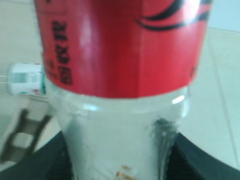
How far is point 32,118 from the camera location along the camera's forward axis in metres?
0.325

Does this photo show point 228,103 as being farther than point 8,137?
Yes

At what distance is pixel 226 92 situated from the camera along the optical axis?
19.51 inches

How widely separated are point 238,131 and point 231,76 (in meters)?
0.155

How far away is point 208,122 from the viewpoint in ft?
1.462

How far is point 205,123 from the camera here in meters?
0.443

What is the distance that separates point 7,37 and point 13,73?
152mm

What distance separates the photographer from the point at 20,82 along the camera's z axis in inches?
13.01

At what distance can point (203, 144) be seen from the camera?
16.53 inches

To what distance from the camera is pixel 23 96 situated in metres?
0.322

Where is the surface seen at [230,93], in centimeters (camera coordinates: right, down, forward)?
(29.6, 3.0, 49.8)

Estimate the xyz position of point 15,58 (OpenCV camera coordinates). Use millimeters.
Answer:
(-229, -53, 412)

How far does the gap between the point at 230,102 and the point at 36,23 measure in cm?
53.3

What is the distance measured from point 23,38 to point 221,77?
52.2cm

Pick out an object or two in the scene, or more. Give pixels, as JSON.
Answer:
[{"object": "red-labelled bottle", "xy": [123, 49]}]

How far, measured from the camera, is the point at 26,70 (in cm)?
33.7
